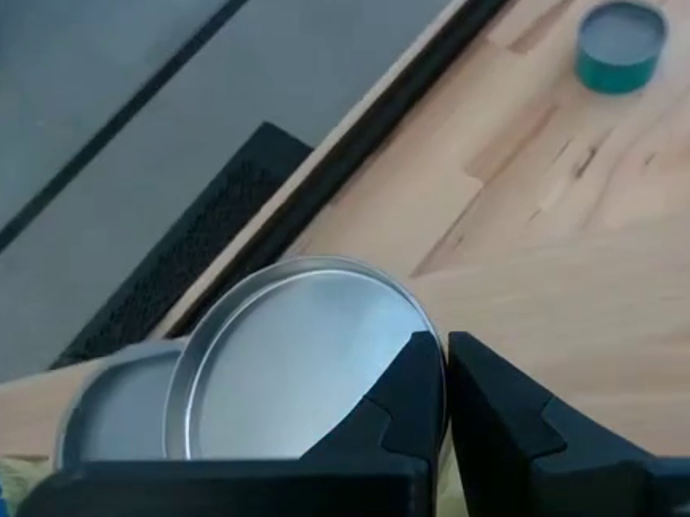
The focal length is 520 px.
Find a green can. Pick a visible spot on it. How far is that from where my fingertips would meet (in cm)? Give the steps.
Where the fingertips would meet: pixel (442, 356), depth ≈ 11.0 cm
Green can: pixel (621, 31), depth ≈ 39.3 cm
Forward = object depth − fingertip depth = 39.3 − 11.0 = 28.3 cm
Right of the fingertips ≈ 16.4 cm
Down from the fingertips ≈ -19.8 cm
Total distance = √(forward² + right² + down²) = √(28.3² + 16.4² + (-19.8)²) = 38.2 cm
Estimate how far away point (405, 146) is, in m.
0.432
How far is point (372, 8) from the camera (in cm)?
178.4
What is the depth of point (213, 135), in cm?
172.3
